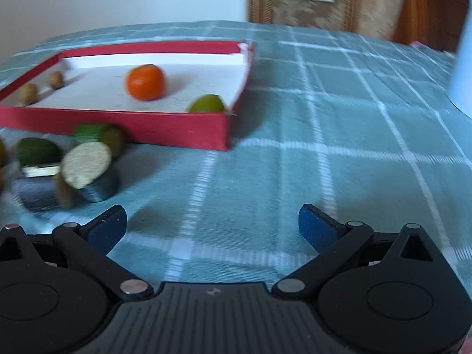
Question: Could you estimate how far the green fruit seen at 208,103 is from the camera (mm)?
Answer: About 213mm

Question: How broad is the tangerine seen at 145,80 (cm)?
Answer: About 4.3cm

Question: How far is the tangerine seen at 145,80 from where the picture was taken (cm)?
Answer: About 27.0cm

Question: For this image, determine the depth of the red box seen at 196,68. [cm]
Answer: About 35.0cm

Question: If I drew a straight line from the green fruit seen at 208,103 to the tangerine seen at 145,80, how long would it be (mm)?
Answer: About 95mm

